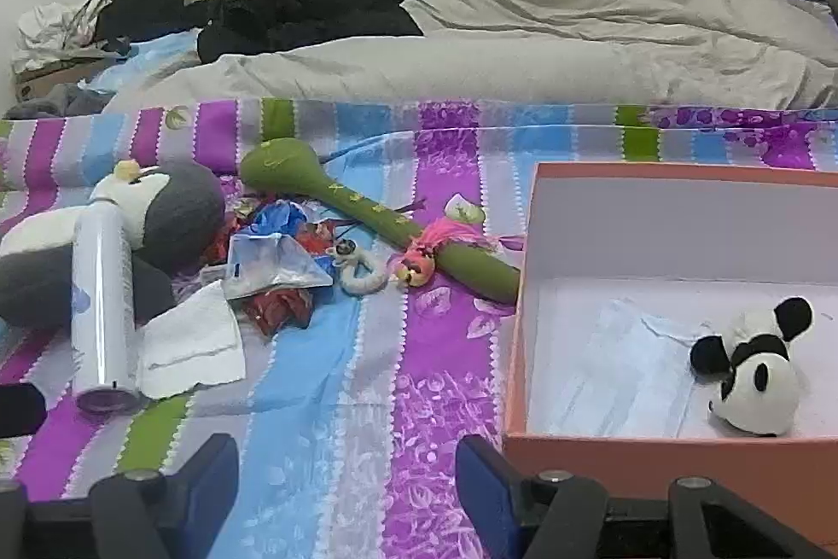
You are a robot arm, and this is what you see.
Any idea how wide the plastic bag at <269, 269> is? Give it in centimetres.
Something like 4.9cm.
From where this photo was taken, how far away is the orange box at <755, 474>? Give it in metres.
Depth: 0.246m.
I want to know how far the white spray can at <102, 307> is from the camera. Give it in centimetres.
Approximately 53.6cm.
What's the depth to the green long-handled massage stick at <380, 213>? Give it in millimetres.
Roughly 657mm from the viewpoint.
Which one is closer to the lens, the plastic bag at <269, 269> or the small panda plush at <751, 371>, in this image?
Pretty sure it's the small panda plush.
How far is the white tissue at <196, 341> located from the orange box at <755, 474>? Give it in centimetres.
It comes to 46.7cm.
